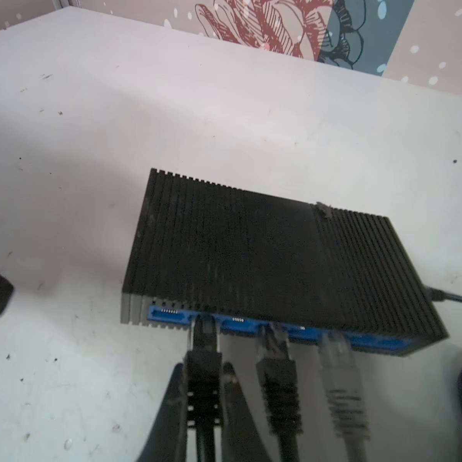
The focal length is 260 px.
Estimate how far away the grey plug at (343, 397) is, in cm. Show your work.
Real size ≈ 1.4 cm
Opposite edges: (327, 402), (363, 393)
Apparent size = √((363 - 327)² + (402 - 393)²) = 37 px
Distance = focal length × real size / apparent size = 260 × 1.4 / 37 = 9.8 cm
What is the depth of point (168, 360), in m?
0.136
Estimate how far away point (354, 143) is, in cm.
23.9
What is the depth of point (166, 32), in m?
0.424
